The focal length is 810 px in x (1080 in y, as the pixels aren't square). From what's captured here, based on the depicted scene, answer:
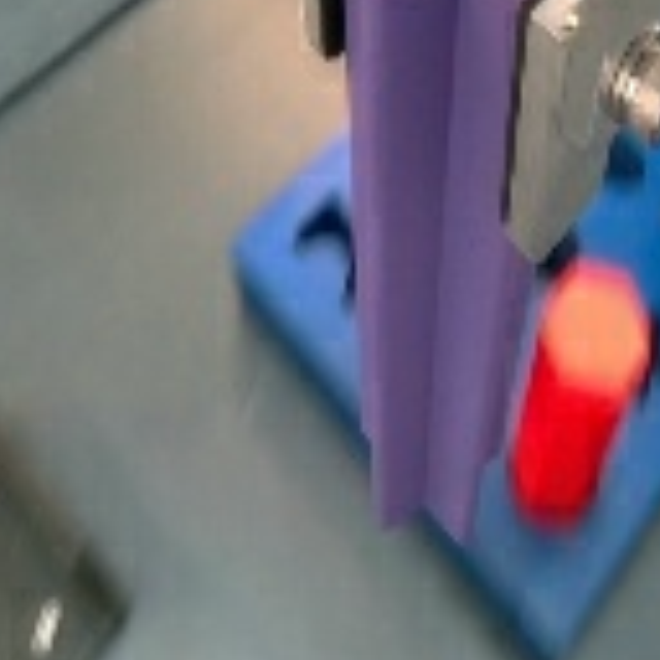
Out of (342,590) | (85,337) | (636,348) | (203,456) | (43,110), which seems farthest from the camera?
(43,110)

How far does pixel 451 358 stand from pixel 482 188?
0.042 m

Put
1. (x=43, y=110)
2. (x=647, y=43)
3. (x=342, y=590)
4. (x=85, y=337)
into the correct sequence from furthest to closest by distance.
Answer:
(x=43, y=110) > (x=85, y=337) > (x=342, y=590) > (x=647, y=43)

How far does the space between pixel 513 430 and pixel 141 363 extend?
8.45 inches

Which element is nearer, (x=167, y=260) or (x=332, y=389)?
(x=332, y=389)

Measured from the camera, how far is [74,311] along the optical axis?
491 mm

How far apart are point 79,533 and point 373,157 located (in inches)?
13.84

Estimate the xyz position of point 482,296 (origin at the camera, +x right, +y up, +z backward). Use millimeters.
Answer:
(28, 5, -147)

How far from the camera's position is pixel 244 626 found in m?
0.414

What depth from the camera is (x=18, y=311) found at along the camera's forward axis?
0.494 meters

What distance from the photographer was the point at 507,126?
12.0 centimetres

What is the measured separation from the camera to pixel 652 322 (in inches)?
16.09

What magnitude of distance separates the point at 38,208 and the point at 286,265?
186 millimetres

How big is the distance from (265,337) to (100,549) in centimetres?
12.2

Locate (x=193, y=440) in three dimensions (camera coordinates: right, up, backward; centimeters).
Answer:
(-7.4, -4.5, -45.4)

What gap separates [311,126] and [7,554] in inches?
10.24

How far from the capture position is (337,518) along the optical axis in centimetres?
43.1

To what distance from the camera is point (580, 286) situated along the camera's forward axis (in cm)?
29.6

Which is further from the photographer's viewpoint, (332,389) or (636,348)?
(332,389)

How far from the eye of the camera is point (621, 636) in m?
0.395

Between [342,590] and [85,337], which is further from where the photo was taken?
[85,337]

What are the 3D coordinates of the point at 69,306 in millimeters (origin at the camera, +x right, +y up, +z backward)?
(-153, 11, -492)

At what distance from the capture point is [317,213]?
0.447 m
